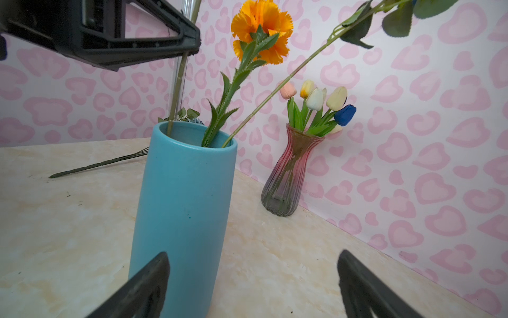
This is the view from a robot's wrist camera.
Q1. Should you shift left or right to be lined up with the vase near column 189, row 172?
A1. left

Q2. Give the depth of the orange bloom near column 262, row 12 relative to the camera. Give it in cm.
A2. ~21.3cm

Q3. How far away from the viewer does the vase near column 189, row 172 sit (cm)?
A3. ~13.3cm

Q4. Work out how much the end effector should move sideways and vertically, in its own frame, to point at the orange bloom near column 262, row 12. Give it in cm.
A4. 1.5cm to the right, then 13.9cm up

